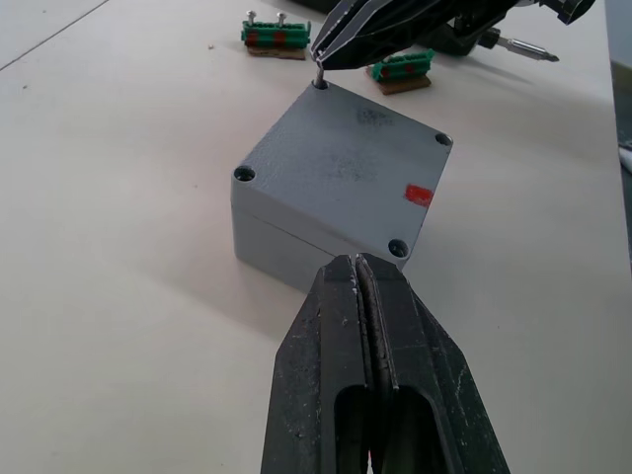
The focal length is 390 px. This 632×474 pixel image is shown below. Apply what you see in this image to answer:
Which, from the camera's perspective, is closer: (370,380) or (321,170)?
(370,380)

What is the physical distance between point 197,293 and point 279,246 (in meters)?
0.040

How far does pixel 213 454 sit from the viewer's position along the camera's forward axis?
0.121 m

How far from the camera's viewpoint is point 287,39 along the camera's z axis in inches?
9.87

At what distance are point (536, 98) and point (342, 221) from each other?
236 millimetres

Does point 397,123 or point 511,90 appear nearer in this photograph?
point 397,123

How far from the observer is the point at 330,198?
13.0 centimetres

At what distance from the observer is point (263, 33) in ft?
0.802

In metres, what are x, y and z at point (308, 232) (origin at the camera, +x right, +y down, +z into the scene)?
(-0.003, -0.002, 0.132)

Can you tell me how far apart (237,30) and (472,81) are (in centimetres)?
17.0

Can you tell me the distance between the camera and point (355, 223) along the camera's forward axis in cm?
12.6

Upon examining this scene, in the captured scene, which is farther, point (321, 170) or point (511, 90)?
point (511, 90)

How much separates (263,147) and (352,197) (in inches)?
1.43

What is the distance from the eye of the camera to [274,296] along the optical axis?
160 millimetres

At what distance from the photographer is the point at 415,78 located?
0.859 ft

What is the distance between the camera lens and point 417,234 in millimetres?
127

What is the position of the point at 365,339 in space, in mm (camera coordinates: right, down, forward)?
(8, 17, 66)

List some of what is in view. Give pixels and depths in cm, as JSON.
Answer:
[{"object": "small screw", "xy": [322, 77], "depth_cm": 15.3}, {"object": "lid", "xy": [347, 174], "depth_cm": 13.7}]
